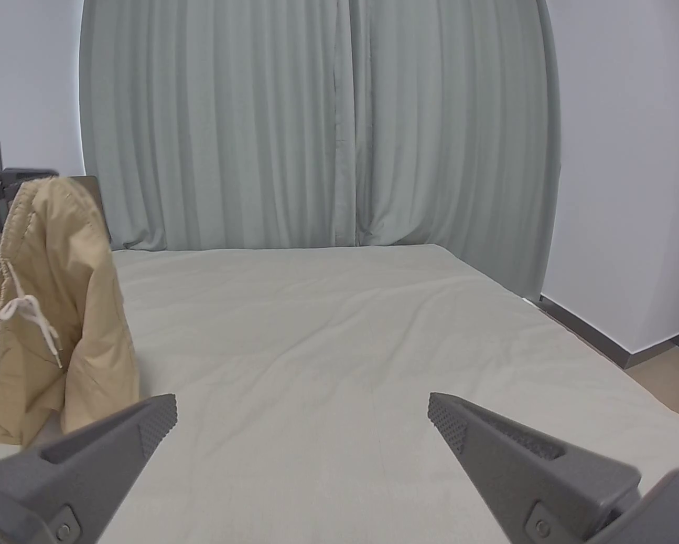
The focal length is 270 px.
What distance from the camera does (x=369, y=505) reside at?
0.283m

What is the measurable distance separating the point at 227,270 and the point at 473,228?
1.344 m

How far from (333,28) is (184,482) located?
1.718 m

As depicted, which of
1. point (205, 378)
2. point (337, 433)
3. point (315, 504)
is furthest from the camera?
point (205, 378)

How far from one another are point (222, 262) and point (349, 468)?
1.061 meters

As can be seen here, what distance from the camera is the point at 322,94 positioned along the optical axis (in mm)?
1208

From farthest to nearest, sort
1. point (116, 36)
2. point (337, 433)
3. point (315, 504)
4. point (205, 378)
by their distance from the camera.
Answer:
point (116, 36), point (205, 378), point (337, 433), point (315, 504)

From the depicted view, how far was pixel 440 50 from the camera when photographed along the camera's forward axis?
1139 mm

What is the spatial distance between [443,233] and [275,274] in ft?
3.267

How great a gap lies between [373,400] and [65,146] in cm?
184.9

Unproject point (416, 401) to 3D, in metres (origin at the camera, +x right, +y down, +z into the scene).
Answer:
(0.139, 0.227, 0.454)

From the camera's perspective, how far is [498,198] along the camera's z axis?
1.438 meters

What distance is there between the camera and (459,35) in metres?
1.116

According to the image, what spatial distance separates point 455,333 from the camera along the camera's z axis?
2.195 feet

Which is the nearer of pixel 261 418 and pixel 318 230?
pixel 261 418

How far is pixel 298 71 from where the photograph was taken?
1151mm

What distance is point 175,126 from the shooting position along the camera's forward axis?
3.835 ft

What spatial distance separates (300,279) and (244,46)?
120.6cm

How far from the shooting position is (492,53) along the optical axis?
45.36 inches

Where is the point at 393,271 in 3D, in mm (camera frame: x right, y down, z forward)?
(221, -2, 1114)

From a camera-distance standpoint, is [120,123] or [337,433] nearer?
[337,433]

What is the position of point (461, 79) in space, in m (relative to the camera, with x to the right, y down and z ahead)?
(0.682, -1.004, 1.202)

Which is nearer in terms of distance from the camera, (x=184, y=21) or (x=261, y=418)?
(x=261, y=418)
